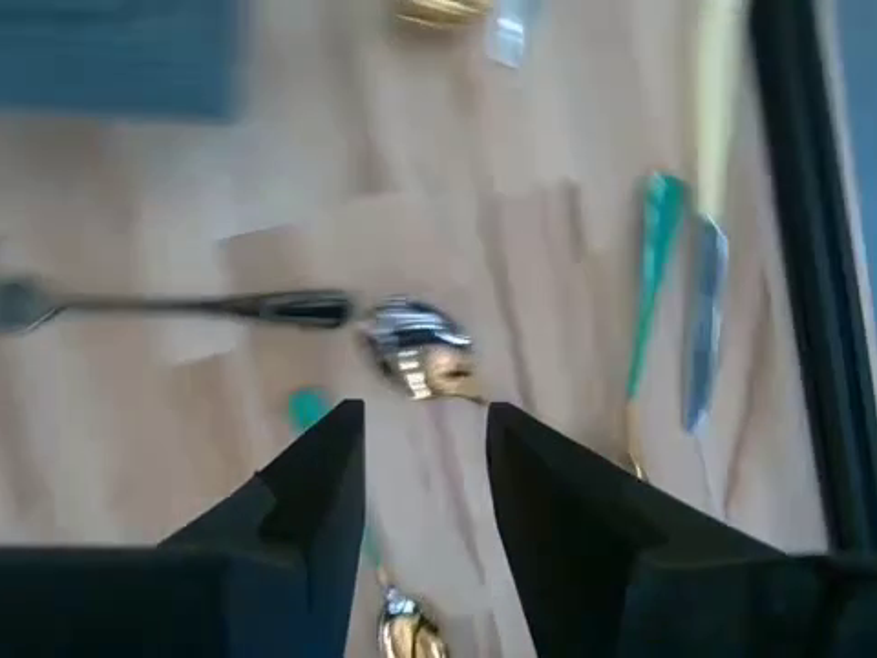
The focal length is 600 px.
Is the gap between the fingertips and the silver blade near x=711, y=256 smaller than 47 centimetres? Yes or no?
yes
